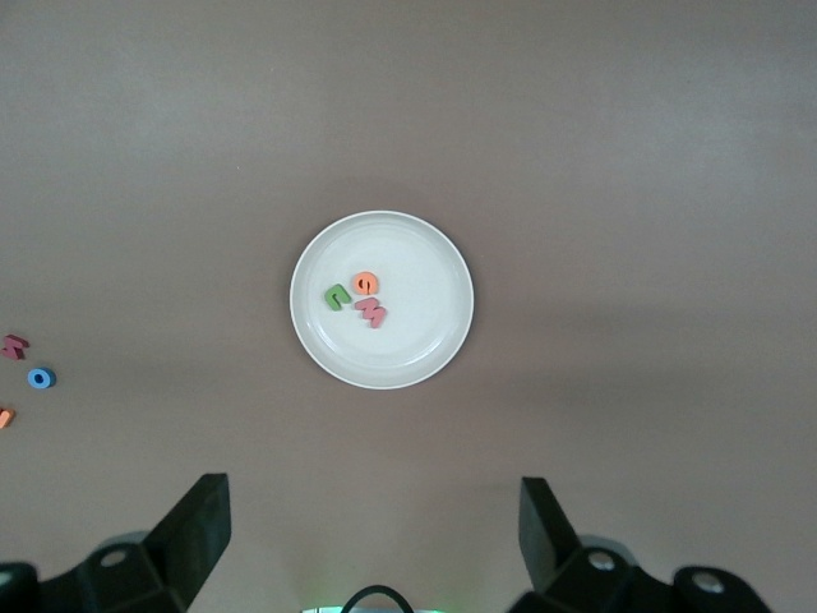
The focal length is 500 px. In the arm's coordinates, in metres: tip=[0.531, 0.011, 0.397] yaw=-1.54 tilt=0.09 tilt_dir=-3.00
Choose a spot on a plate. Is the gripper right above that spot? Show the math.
Plate: pixel (424, 296)
Going straight down, the gripper lands at: (394, 288)
Error right in the picture ≈ 0.034 m
Error up in the picture ≈ -0.011 m
Picture right, in the arm's axes = (cos(yaw), sin(yaw)) = (cos(-1.54), sin(-1.54)) = (0.031, -1.000)
Picture up, in the arm's axes = (-sin(yaw), cos(yaw)) = (1.000, 0.031)
Move = error right × picture right + error up × picture up = 0.034 × (0.031, -1.000) + (-0.011) × (1.000, 0.031) = (-0.010, -0.034) m
New position = tip + move = (0.531, 0.011) + (-0.010, -0.034) = (0.521, -0.023) m
Distance to move = √((-0.010)² + (-0.034)²) = 0.035 m
Lined up (within 0.02 m)? 0.035 ≥ 0.02, so no
